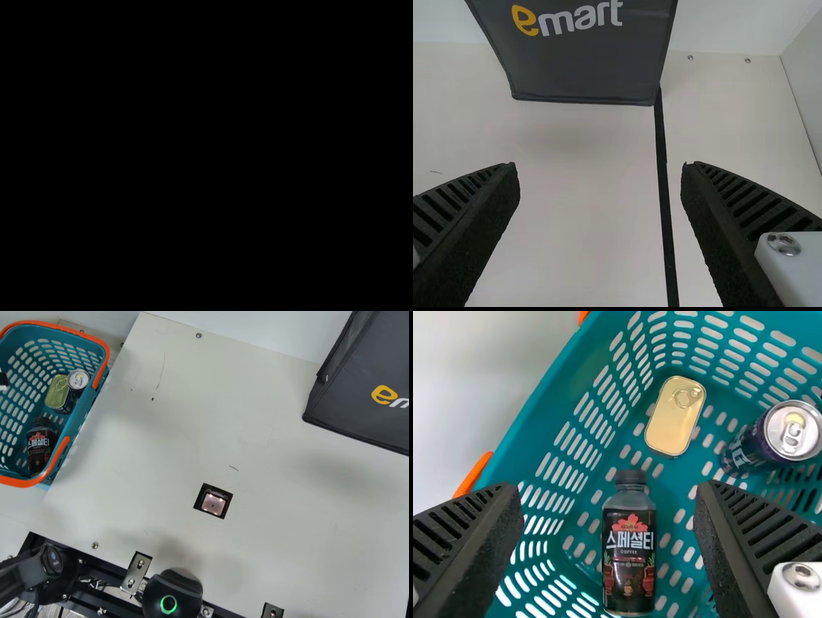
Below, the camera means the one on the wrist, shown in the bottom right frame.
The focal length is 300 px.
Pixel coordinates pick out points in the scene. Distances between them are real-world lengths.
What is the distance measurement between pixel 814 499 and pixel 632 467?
22.2cm

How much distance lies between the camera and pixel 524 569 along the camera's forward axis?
32.3 cm

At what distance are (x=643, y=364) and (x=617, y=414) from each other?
0.224 ft

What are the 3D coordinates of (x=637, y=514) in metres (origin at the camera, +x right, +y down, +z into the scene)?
(0.023, 0.057, 0.339)

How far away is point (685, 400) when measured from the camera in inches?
14.74

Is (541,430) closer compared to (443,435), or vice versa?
(541,430)

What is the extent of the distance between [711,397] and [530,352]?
0.25m

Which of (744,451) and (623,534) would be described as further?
(623,534)

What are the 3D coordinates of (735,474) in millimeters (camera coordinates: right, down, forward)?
(151, 13, 377)

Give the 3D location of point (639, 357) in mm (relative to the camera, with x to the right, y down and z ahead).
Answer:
(26, -123, 343)

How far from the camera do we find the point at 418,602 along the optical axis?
0.219ft

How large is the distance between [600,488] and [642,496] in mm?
81

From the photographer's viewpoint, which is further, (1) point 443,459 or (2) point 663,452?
(2) point 663,452

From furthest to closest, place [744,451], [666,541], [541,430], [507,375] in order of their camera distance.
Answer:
[666,541], [507,375], [744,451], [541,430]

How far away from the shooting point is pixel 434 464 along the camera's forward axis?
12.44 inches

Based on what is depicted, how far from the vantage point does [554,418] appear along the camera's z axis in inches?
10.13

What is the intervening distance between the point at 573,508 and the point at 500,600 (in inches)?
6.08

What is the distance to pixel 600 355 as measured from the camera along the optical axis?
10.63 inches

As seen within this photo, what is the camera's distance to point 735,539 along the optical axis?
85 millimetres

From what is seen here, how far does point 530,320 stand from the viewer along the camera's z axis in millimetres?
329

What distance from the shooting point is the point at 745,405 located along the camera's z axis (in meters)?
0.40

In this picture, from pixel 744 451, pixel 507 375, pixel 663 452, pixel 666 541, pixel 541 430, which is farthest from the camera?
pixel 666 541

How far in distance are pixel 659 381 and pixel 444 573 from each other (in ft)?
1.28
